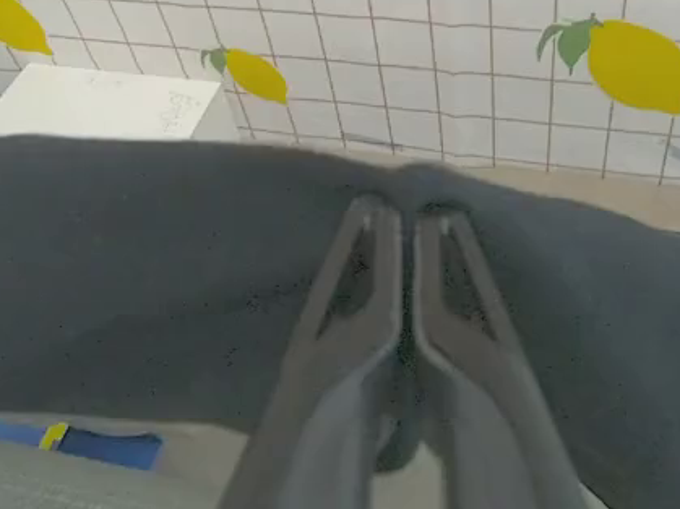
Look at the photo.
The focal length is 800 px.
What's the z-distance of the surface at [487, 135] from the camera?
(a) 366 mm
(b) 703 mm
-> b
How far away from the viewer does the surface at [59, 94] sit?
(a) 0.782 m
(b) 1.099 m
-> a
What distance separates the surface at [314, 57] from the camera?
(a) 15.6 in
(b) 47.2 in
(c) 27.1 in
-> c
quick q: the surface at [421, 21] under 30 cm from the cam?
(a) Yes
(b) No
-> b
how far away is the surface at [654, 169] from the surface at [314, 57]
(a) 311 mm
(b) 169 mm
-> a
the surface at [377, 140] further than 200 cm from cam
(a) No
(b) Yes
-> a
